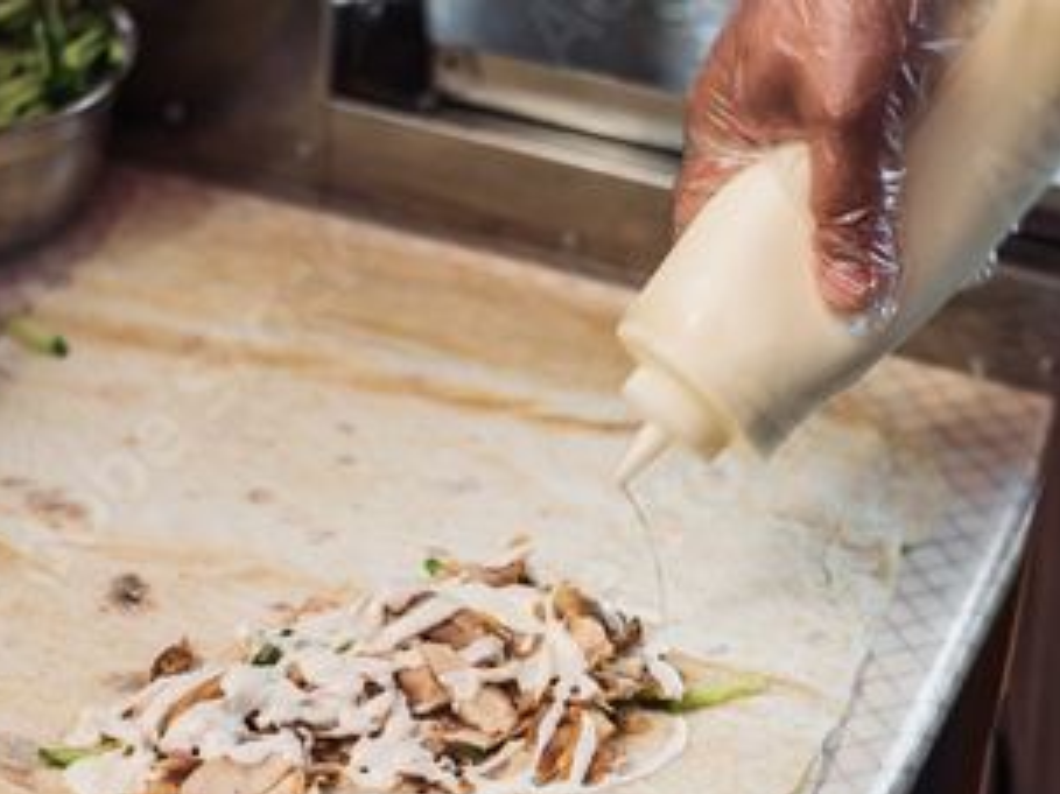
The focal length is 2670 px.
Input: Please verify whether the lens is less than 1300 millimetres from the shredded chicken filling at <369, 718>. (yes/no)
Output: yes
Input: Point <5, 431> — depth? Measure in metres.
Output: 1.007 metres
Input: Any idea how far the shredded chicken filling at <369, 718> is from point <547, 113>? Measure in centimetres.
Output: 34.7 centimetres
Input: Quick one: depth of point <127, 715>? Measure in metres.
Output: 0.890 metres
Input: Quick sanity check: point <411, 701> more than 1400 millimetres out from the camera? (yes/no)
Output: no
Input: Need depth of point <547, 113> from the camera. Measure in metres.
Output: 1.125 metres
